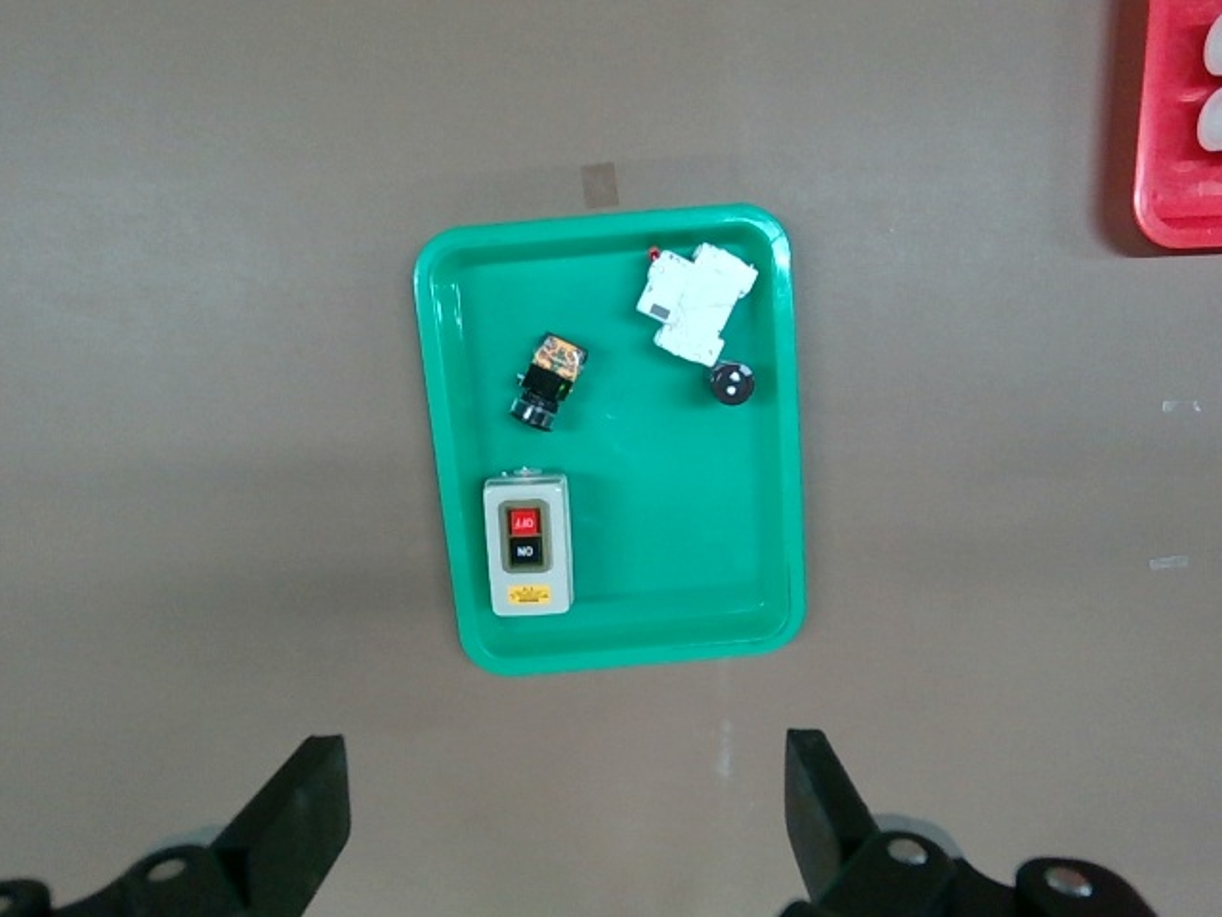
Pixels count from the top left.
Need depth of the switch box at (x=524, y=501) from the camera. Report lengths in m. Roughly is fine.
0.51 m
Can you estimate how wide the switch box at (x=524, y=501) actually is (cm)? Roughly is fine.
6 cm
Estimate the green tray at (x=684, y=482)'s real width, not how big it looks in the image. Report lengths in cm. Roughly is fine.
26 cm
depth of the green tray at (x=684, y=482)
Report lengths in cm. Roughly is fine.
57 cm
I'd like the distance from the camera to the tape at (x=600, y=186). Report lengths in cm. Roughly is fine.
53 cm
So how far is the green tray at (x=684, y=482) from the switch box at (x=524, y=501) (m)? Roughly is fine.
0.13 m
